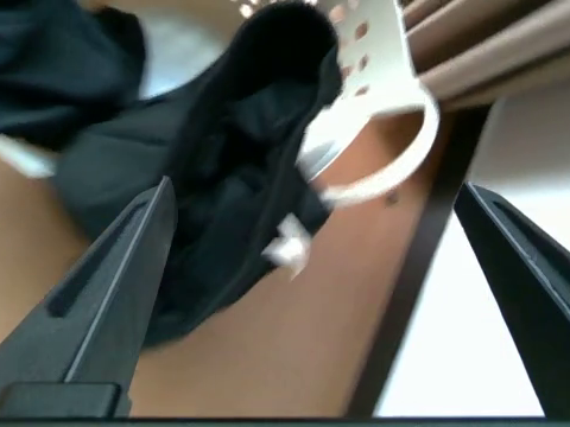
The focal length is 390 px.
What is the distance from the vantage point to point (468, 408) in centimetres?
54.7

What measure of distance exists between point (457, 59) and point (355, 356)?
57.5cm

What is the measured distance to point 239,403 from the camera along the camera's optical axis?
2.288ft

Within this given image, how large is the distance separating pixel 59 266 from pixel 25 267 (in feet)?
0.156

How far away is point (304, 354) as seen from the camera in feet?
2.464

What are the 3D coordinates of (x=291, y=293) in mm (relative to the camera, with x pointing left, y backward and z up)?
(-13, -740, -154)

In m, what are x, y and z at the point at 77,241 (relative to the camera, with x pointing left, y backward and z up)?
(0.331, -0.615, -0.045)

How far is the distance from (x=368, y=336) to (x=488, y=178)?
38.3 centimetres

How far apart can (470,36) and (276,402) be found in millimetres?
705

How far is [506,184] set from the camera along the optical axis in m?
0.624

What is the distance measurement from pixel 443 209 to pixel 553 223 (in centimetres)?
21.1

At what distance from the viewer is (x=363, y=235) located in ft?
2.607

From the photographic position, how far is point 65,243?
0.615m

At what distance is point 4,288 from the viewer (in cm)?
57.8

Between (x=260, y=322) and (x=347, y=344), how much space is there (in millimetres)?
189

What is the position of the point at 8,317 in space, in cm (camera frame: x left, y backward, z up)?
(41.5, -57.6, -15.6)

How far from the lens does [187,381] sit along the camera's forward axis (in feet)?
2.231

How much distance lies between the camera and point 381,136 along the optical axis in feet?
2.634
